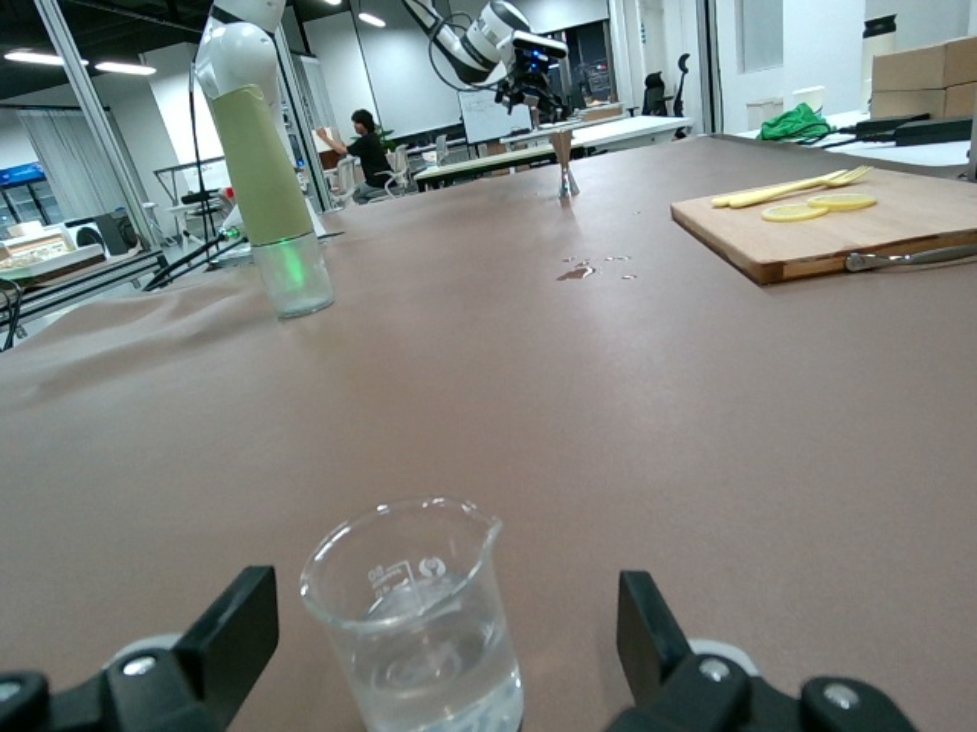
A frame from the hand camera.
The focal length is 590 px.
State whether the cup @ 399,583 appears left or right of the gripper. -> left
